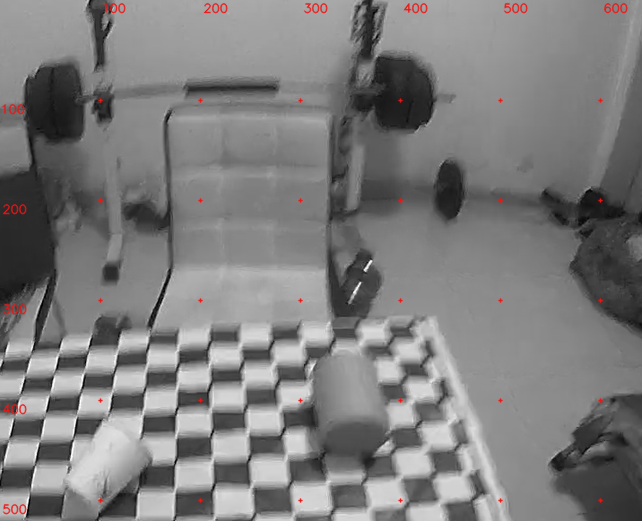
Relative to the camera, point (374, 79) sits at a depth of 2.13 m.
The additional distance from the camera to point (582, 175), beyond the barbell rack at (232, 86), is 0.98 m.
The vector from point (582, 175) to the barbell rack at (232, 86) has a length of 2.07 m.
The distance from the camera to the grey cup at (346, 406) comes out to 0.61 m.
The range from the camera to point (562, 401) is 1.79 m.
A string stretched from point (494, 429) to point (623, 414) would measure 0.44 m.
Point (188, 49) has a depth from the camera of 2.19 m.
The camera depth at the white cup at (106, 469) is 0.52 m.
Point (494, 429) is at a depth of 1.64 m.
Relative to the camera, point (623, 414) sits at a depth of 1.36 m.
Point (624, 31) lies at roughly 2.49 m from the camera.
